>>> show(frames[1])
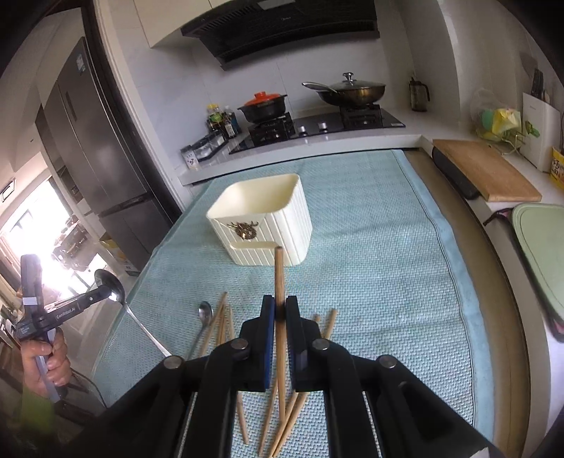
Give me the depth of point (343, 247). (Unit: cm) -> 40.0
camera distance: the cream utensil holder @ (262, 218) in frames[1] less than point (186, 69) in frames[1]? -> Yes.
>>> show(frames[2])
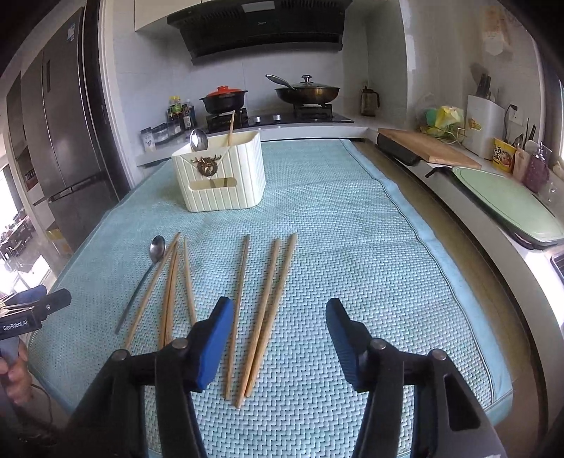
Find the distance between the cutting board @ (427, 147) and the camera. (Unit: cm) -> 43.7
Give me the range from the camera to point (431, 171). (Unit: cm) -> 36.2
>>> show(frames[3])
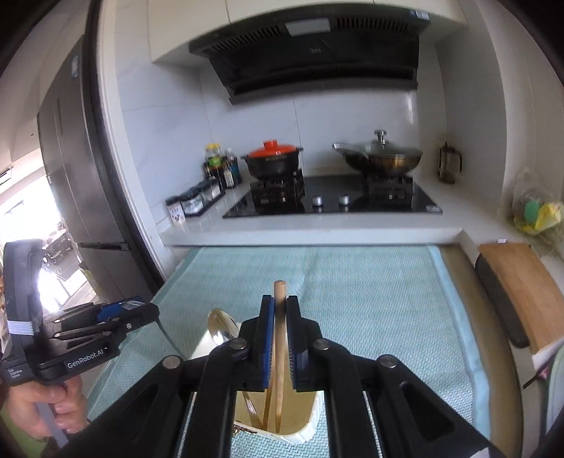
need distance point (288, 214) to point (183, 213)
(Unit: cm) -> 42.9
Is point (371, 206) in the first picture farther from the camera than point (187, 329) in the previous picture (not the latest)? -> Yes.
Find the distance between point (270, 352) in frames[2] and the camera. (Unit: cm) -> 19.5
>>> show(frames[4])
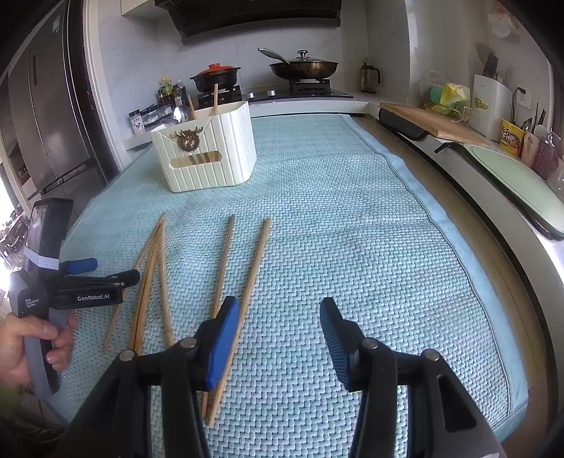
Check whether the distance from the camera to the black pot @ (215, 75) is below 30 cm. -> No.
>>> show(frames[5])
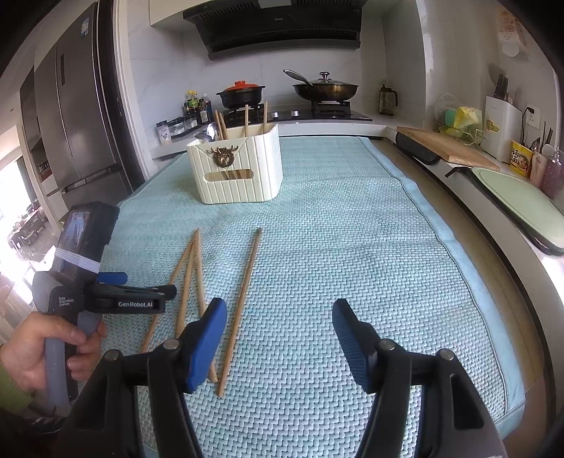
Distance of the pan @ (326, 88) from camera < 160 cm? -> Yes.
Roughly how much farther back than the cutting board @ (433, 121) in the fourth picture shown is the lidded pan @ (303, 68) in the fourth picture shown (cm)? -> 31.8
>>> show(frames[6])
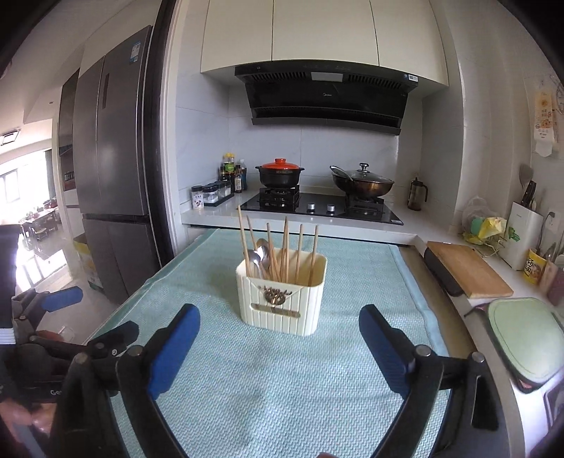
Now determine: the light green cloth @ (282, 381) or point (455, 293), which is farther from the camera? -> point (455, 293)
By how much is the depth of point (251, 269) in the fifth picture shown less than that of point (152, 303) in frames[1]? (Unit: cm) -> 17.6
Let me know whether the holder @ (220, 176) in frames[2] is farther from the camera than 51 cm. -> No.
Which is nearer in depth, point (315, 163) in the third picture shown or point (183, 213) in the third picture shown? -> point (183, 213) in the third picture shown
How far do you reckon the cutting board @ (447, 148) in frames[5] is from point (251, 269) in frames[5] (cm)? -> 55.9
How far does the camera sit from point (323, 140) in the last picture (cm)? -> 120.7
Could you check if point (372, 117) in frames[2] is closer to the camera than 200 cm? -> Yes.
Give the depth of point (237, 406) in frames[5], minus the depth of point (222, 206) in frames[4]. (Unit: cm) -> -15.5
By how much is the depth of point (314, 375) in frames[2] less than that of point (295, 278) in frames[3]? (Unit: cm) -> 34.6
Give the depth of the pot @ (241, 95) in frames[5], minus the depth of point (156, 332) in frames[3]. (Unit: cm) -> 43.3
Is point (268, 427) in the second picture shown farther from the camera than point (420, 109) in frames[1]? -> No.
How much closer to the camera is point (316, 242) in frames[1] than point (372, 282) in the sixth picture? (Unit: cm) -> 14.5
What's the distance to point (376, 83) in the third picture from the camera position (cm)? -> 67.8
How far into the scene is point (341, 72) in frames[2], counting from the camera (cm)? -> 98.9
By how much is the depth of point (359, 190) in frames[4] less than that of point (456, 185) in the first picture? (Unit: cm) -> 6.9
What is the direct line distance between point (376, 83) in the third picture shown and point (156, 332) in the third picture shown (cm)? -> 118.5
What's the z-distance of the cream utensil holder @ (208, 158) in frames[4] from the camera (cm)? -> 31.8
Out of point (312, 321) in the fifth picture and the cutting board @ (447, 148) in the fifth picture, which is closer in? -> point (312, 321) in the fifth picture
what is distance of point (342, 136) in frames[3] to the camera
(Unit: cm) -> 93.8
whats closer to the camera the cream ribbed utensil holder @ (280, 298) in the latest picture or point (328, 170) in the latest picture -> cream ribbed utensil holder @ (280, 298) in the latest picture
